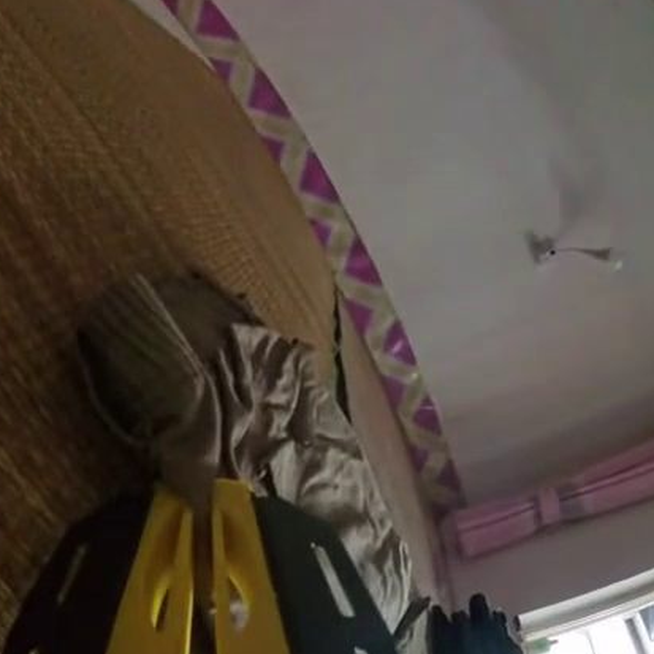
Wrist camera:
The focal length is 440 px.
Q1. Is point (x=551, y=559) nearer than 4 m to the camera or not? (yes/no)
A1. yes

Q2. From point (x=551, y=559), how far is point (x=401, y=250) (m)? Leave out the unit.
A2. 1.62

Q3. Seen from the camera, which is farther off, point (x=480, y=113) or point (x=547, y=395)?
A3. point (x=547, y=395)

Q4. From the camera, how far is point (x=401, y=250) (m)? Leave out the unit.
A4. 2.07

